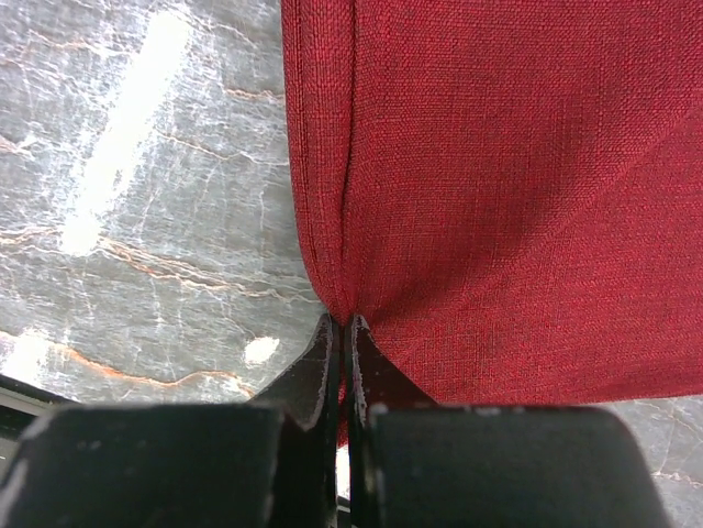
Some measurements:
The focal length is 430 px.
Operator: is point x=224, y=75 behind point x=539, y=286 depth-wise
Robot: no
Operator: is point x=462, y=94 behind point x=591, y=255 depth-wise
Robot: no
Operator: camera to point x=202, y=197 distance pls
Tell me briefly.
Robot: 13.3cm or so.
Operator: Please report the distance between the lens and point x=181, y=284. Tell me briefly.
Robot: 14.2cm or so.
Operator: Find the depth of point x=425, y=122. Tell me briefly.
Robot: Maybe 12.9cm.
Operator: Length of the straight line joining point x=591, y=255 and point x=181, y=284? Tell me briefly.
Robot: It's about 14.3cm.
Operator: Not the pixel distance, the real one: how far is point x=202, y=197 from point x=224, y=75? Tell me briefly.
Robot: The distance is about 3.6cm.
